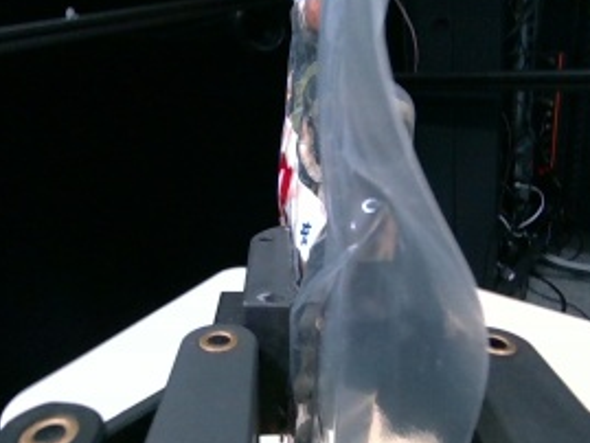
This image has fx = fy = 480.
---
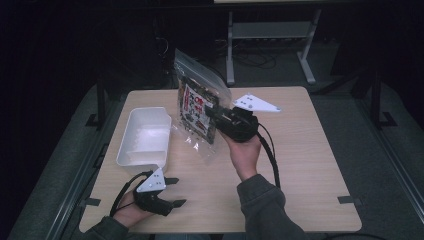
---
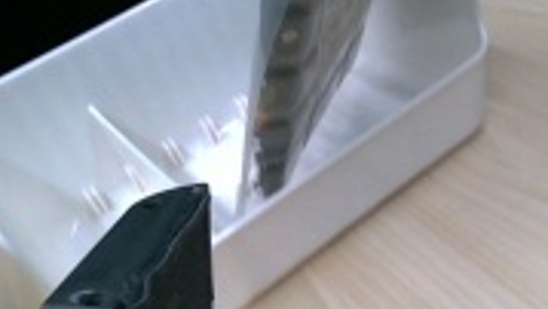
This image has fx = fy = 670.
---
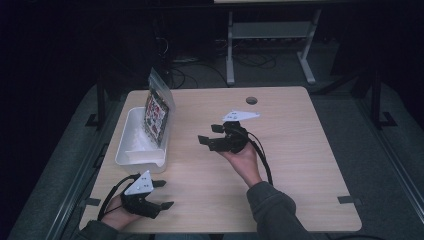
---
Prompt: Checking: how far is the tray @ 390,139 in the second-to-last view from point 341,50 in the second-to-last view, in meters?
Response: I'd say 0.05 m.

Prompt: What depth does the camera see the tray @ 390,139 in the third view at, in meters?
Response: It's roughly 0.29 m from the lens.

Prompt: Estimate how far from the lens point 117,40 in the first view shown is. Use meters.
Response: About 1.00 m.

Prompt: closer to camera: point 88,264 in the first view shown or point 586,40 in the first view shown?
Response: Point 88,264 in the first view shown sits closer.

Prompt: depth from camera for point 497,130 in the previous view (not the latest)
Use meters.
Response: It's roughly 0.33 m from the lens.

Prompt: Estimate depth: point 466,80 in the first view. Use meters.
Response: Around 1.13 m.

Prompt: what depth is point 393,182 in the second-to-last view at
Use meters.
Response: I'd estimate 0.31 m.

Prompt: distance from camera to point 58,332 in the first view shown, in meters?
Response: Looks like 1.00 m.

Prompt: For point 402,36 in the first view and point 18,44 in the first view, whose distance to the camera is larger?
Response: Probably point 402,36 in the first view.

